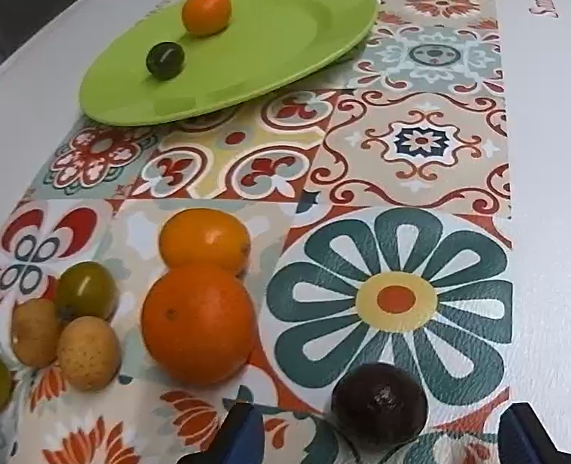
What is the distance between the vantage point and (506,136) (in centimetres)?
20.6

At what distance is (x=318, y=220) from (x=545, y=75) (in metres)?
0.170

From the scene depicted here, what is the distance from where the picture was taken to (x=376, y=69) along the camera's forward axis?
0.265 m

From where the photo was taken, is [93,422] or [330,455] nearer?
[330,455]

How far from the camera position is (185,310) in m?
0.142

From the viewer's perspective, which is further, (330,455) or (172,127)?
(172,127)

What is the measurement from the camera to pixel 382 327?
15.6 cm

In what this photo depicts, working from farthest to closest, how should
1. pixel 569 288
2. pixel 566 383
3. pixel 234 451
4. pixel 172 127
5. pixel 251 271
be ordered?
pixel 172 127, pixel 251 271, pixel 569 288, pixel 566 383, pixel 234 451

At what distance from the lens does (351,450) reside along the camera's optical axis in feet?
0.431

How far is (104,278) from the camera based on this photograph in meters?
0.181

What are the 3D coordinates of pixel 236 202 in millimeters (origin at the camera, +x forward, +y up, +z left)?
(214, 14, 23)

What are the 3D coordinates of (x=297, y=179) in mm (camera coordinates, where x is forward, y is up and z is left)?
(214, 24, -5)

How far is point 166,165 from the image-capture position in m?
0.246

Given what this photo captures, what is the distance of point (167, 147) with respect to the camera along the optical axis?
0.258 metres

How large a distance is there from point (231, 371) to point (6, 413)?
119mm

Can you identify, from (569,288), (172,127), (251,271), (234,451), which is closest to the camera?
(234,451)

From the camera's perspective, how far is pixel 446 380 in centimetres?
13.8

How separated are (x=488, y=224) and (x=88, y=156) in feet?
0.781

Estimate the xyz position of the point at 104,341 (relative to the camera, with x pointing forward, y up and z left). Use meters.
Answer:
(0.161, -0.038, 0.069)

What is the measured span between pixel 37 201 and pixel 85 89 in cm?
9.1

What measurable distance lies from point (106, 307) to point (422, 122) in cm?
17.2

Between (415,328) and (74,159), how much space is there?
239 mm
